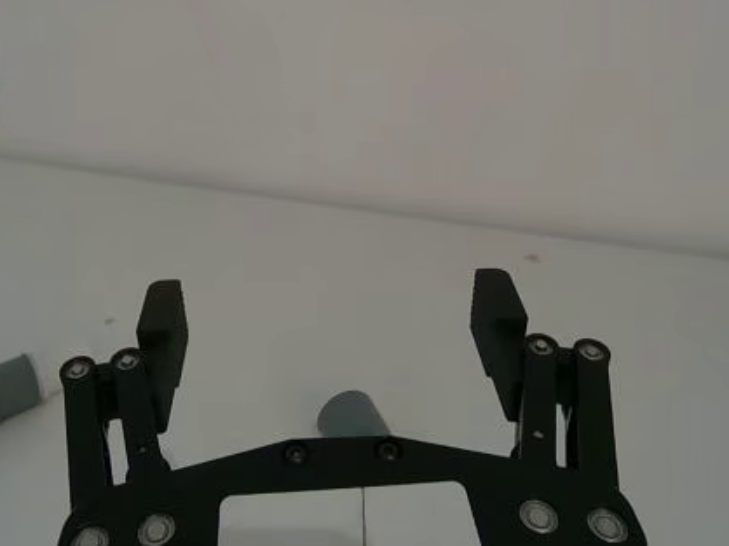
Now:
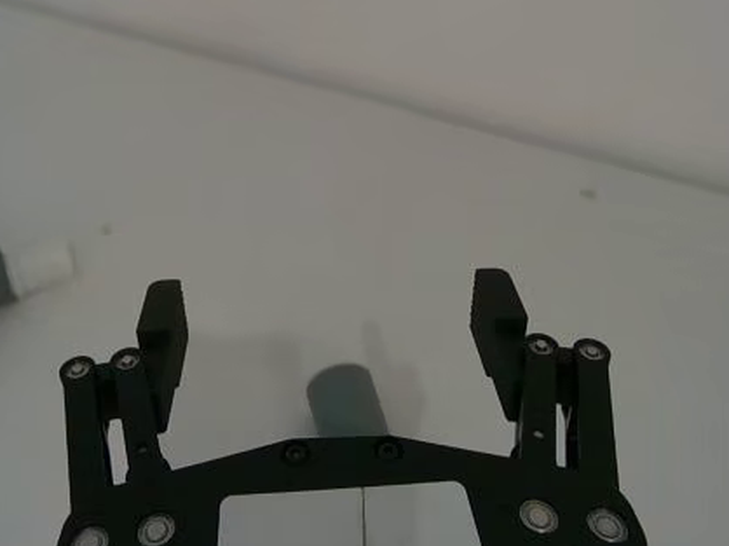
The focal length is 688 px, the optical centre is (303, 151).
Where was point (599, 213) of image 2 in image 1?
[541, 269]
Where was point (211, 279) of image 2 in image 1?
[213, 349]
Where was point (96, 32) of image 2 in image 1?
[75, 169]
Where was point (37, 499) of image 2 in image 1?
out of view
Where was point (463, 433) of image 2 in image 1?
[459, 446]
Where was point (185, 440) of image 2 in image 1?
hidden
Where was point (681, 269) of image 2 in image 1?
[618, 305]
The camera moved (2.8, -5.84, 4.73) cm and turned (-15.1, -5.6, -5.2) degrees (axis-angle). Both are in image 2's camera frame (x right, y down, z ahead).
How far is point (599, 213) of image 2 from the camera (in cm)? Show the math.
In image 1: (541, 269)
Lens distortion: small
Corrected for the turn = (541, 269) rotated by (15.1, 5.6, 5.2) degrees = (611, 112)
Shift in y = 112 - 213 = -101 px
Pixels from centre = 112 - 151 = -39 px
Depth = (focal length * move down - pixels from centre * move ahead) / shift = (688 * (-5.84) - (-39) * 4.73) / (-101) = (-4017.92 - (-184.47)) / (-101) = -3833.45 / (-101) = 38.0 cm
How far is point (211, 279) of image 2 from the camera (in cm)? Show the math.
In image 1: (213, 349)
Lens distortion: small
Corrected for the turn = (213, 349) rotated by (15.1, 5.6, 5.2) degrees = (274, 156)
Shift in y = 156 - 279 = -123 px
Pixels from centre = 156 - 151 = 5 px
Depth = (focal length * move down - pixels from centre * move ahead) / shift = (688 * (-5.84) - 5 * 4.73) / (-123) = (-4017.92 - 23.65) / (-123) = -4041.57 / (-123) = 32.9 cm
